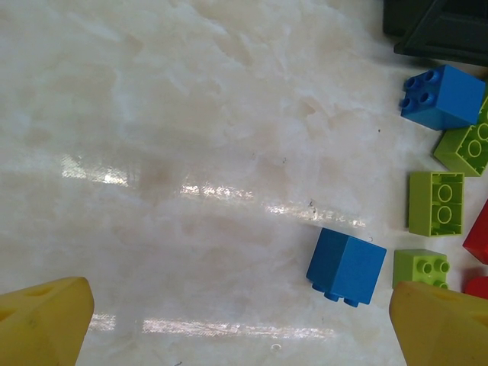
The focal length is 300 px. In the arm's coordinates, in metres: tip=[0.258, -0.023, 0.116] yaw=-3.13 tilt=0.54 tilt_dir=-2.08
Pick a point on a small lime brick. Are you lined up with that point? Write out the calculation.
Small lime brick: at (422, 268)
Going straight down, the gripper lands at: (193, 239)
Offset right in the picture ≈ 0.161 m
Offset up in the picture ≈ -0.023 m
Picture right, in the arm's axes = (cos(yaw), sin(yaw)) = (cos(-3.13), sin(-3.13)) = (-1.000, -0.012)
Picture up, in the arm's axes = (-sin(yaw), cos(yaw)) = (0.012, -1.000)
Move = offset right × picture right + offset up × picture up = 0.161 × (-1.000, -0.012) + (-0.023) × (0.012, -1.000) = (-0.161, 0.021) m
New position = tip + move = (0.258, -0.023) + (-0.161, 0.021) = (0.097, -0.002) m
Length of the move = √((-0.161)² + 0.021²) = 0.162 m
Lined up (within 0.02 m)? 0.162 ≥ 0.02, so no
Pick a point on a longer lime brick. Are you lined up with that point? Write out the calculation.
Longer lime brick: at (436, 203)
Going straight down, the gripper lands at: (193, 239)
Offset right in the picture ≈ 0.181 m
Offset up in the picture ≈ 0.024 m
Picture right, in the arm's axes = (cos(yaw), sin(yaw)) = (cos(-3.13), sin(-3.13)) = (-1.000, -0.012)
Picture up, in the arm's axes = (-sin(yaw), cos(yaw)) = (0.012, -1.000)
Move = offset right × picture right + offset up × picture up = 0.181 × (-1.000, -0.012) + 0.024 × (0.012, -1.000) = (-0.181, -0.026) m
New position = tip + move = (0.258, -0.023) + (-0.181, -0.026) = (0.077, -0.049) m
Length of the move = √((-0.181)² + (-0.026)²) = 0.183 m
Lined up (within 0.02 m)? 0.183 ≥ 0.02, so no
